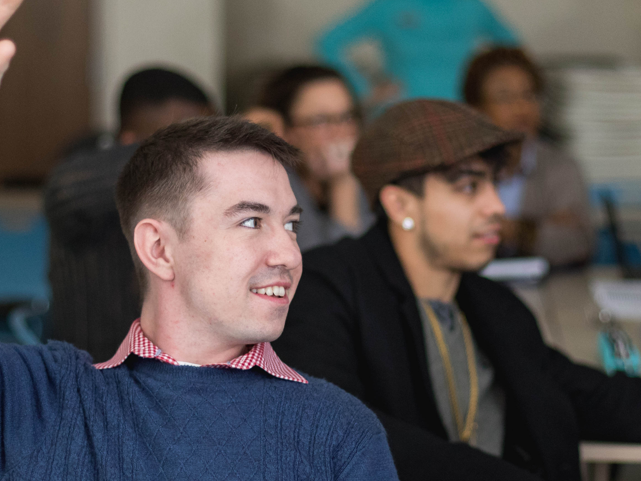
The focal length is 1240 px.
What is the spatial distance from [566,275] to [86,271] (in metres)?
1.65

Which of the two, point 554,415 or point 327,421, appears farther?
point 554,415

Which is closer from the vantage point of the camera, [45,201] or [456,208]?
[456,208]

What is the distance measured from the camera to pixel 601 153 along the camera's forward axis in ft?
17.4

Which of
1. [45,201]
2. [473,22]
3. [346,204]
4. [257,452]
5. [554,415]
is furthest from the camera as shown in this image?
[473,22]

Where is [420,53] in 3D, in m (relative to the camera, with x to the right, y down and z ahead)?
(0.43, -0.80, 5.31)

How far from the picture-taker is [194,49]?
19.1 ft

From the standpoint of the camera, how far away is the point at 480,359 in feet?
6.63

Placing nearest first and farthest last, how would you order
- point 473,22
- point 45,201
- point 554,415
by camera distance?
point 554,415, point 45,201, point 473,22

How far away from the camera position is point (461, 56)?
17.5 ft

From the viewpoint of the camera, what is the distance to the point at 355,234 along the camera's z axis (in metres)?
3.01

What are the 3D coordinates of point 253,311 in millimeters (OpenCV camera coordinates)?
(-67, 71, 1253)

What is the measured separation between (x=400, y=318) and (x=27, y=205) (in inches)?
125

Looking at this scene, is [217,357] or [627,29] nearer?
[217,357]

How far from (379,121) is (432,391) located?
46 cm

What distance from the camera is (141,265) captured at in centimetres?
132

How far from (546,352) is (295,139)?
1.45 m

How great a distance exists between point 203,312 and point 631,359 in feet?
4.34

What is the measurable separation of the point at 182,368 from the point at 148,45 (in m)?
4.79

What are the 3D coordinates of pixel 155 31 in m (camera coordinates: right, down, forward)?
(-0.77, -0.98, 5.86)

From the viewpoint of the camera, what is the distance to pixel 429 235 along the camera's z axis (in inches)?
77.7

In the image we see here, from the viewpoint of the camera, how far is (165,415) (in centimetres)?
123

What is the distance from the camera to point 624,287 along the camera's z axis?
3.23 meters
